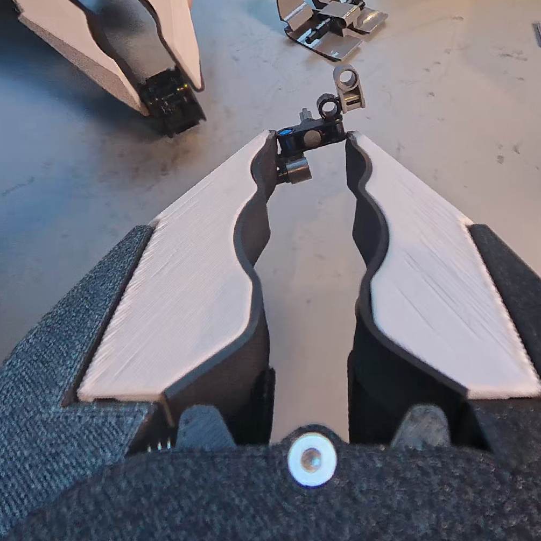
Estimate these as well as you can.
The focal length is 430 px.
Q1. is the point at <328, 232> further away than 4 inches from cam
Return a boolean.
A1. true

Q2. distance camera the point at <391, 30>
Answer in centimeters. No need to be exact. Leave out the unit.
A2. 25

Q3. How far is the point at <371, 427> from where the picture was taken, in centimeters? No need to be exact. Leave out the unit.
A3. 17

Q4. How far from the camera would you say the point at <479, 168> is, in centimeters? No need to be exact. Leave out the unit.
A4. 21

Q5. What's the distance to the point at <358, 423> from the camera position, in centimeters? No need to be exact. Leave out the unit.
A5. 17

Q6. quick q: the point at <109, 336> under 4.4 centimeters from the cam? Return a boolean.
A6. false

